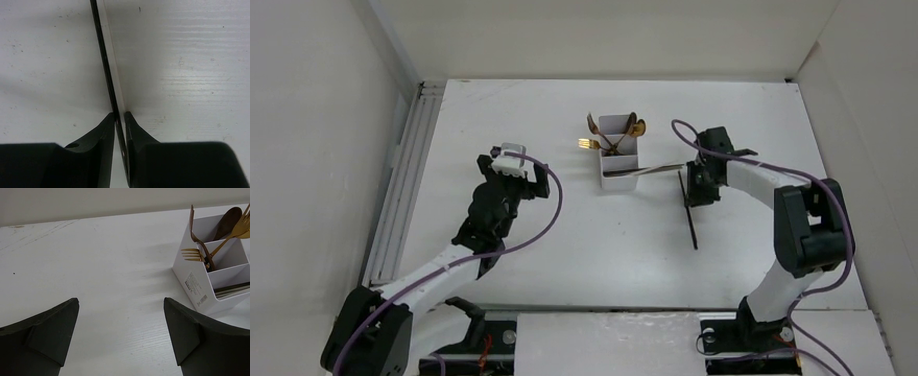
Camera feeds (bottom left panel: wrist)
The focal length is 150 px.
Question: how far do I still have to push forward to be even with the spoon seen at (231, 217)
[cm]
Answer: 19.8 centimeters.

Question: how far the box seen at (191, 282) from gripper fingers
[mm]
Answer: 222 millimeters.

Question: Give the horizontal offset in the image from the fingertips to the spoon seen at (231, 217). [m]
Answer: Right 0.207 meters.

